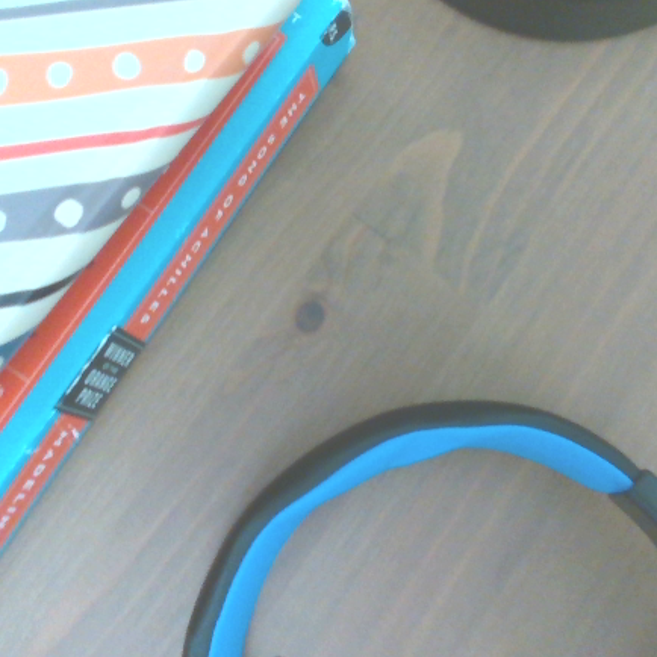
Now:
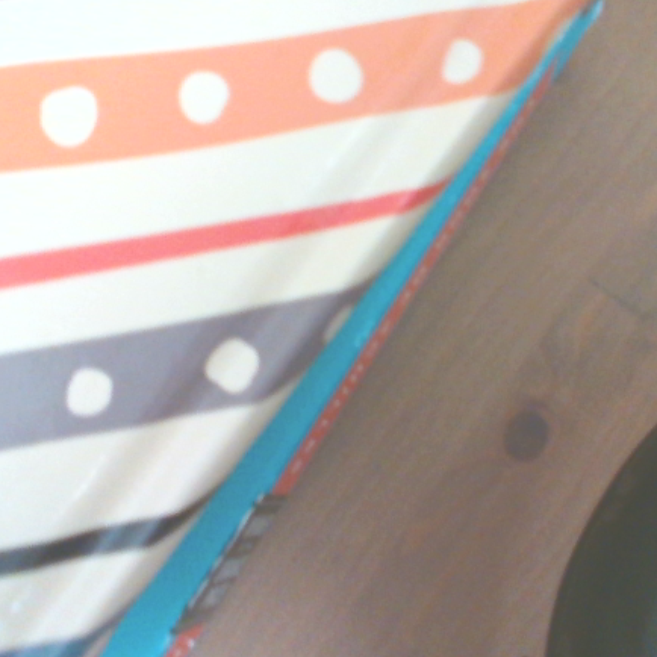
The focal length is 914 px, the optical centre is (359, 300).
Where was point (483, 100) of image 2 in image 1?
[206, 80]
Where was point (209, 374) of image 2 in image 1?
[55, 217]
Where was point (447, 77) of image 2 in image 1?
[186, 68]
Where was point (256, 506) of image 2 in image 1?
[111, 334]
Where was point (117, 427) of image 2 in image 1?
[7, 240]
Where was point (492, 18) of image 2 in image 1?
[210, 38]
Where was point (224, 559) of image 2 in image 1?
[90, 366]
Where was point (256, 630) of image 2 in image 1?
[127, 437]
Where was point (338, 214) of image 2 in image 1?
[127, 136]
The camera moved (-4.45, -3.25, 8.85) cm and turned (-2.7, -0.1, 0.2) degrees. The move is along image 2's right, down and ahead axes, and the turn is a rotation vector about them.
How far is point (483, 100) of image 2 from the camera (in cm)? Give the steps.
Same point in image 1: (206, 80)
Lens distortion: small
Without the rotation = (206, 80) rotated by (2.7, 0.1, -0.2) degrees = (205, 34)
Shift in x = 205 − 483 = -278 px
Pixels from centre = 205 − 359 = -154 px
Depth = (focal length × move right − pixels from centre × move ahead) ÷ shift = (914 × (-4.45) − (-154) × 8.85) ÷ (-278) = (-4067.3 − (-1362.9)) ÷ (-278) = -2704.4 ÷ (-278) = 9.7 cm
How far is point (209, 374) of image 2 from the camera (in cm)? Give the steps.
Same point in image 1: (55, 217)
Lens distortion: small
Without the rotation = (55, 217) rotated by (2.7, 0.1, -0.2) degrees = (55, 174)
Shift in y = 174 − 374 = -200 px
Pixels from centre = 174 − 300 = -126 px
Depth = (focal length × move down − pixels from centre × move ahead) ÷ shift = (914 × (-3.25) − (-126) × 8.85) ÷ (-200) = (-2970.5 − (-1115.1)) ÷ (-200) = -1855.4 ÷ (-200) = 9.3 cm
